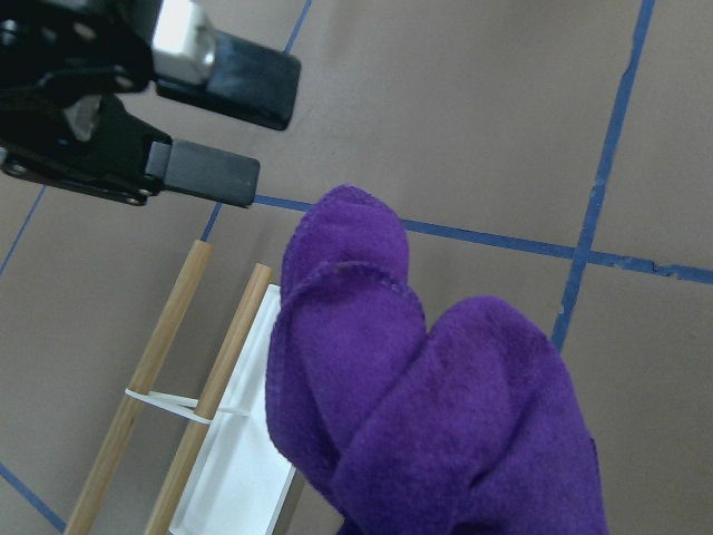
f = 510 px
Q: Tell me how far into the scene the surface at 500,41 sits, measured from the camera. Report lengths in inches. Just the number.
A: 19.5
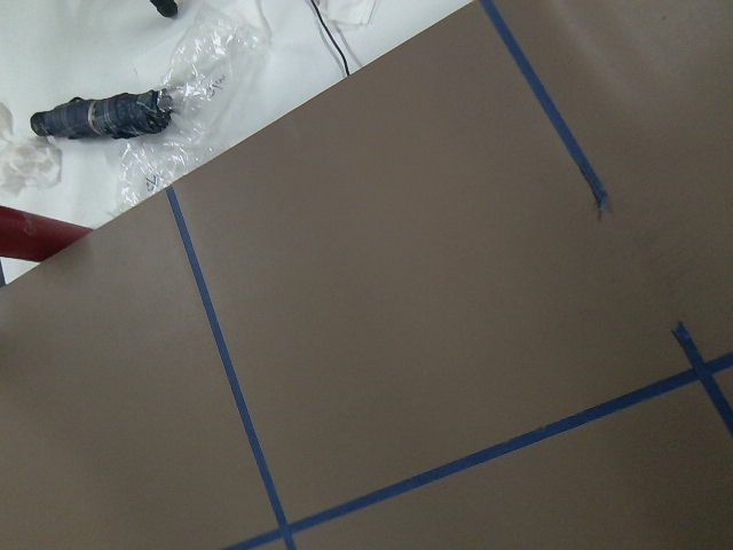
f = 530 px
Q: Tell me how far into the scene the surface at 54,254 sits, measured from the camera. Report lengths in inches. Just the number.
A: 26.2
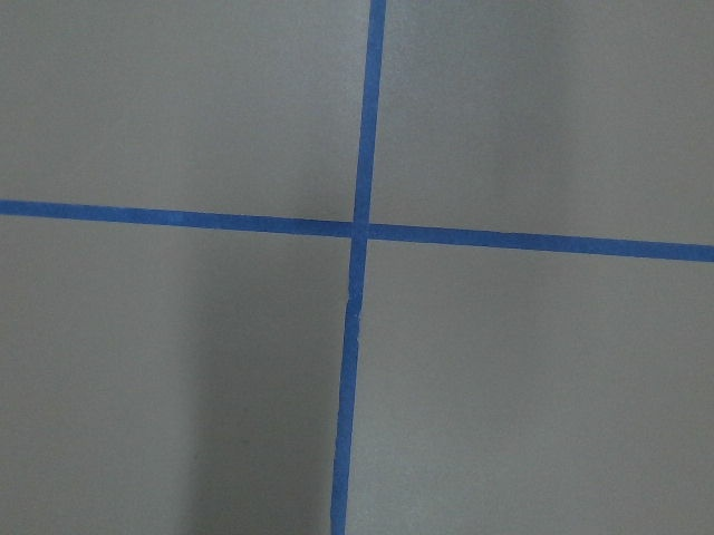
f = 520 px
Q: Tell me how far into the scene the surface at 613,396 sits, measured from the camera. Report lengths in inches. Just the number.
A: 12.4
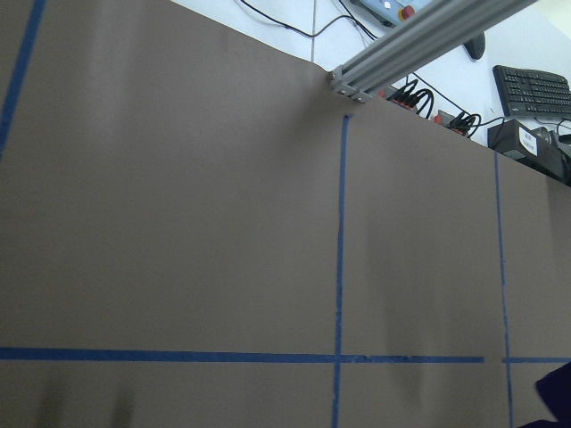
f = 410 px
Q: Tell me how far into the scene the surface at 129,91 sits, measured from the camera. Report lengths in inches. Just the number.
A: 17.3
